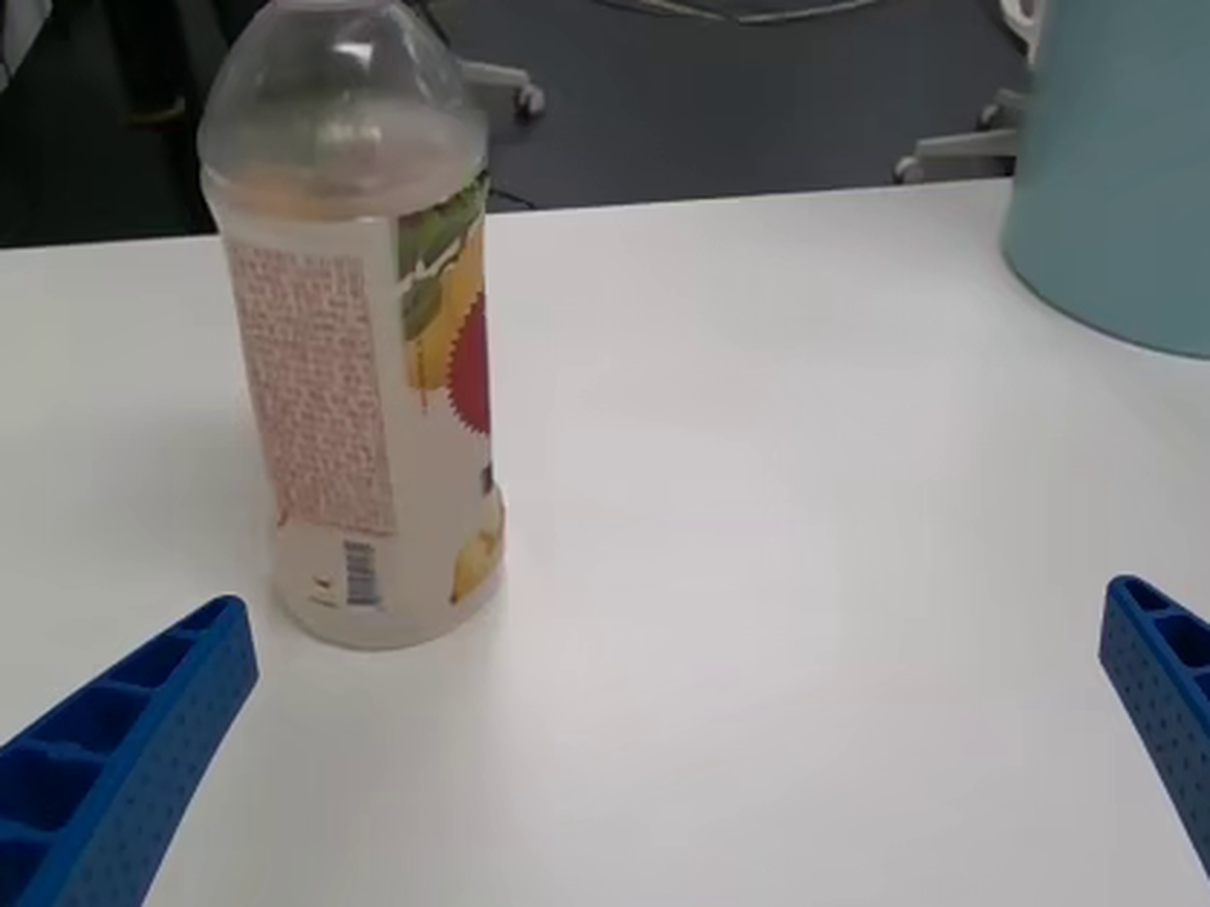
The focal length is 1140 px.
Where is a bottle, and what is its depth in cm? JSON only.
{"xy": [353, 270], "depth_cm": 25.6}
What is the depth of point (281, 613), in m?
0.330
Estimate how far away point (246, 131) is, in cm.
24.5
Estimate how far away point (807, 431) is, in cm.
41.4
